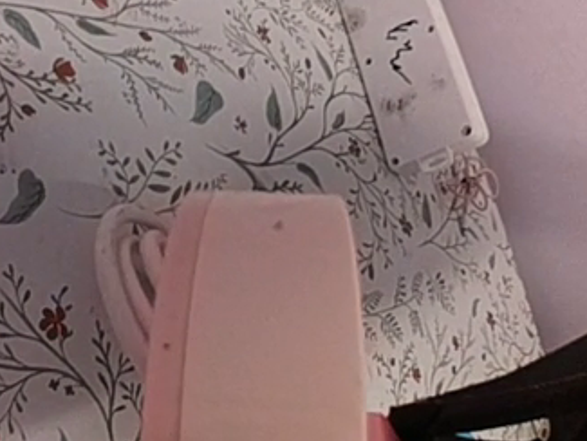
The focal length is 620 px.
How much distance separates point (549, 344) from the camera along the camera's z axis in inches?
28.06

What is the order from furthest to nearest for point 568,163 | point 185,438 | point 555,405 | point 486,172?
point 486,172
point 568,163
point 555,405
point 185,438

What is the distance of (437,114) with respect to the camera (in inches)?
17.55

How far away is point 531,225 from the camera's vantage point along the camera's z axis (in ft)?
2.333

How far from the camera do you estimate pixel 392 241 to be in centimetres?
44.3

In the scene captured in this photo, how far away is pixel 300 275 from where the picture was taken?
0.083 meters

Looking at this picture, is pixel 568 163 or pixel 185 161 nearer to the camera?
pixel 185 161

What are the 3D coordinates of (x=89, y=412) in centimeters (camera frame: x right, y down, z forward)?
(-7.4, 7.1, 20.9)

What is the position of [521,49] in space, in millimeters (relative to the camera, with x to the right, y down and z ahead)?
(276, -202, 690)

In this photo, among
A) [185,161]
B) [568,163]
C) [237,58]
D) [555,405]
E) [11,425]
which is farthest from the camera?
[568,163]

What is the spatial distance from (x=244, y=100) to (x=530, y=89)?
1.544ft

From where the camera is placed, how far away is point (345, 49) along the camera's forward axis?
48.6 cm

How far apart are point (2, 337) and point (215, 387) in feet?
0.495

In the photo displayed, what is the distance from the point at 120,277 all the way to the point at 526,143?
0.595 meters

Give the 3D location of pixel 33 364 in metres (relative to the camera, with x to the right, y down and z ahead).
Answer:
(-0.090, 0.051, 0.198)

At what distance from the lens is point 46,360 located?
0.202 meters

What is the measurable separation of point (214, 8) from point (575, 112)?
19.21 inches

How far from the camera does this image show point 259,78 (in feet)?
1.214

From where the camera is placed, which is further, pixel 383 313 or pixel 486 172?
pixel 486 172

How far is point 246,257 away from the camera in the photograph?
84 mm

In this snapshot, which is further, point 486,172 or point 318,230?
point 486,172

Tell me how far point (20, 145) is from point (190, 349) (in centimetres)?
17.9

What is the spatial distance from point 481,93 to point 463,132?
0.325 metres
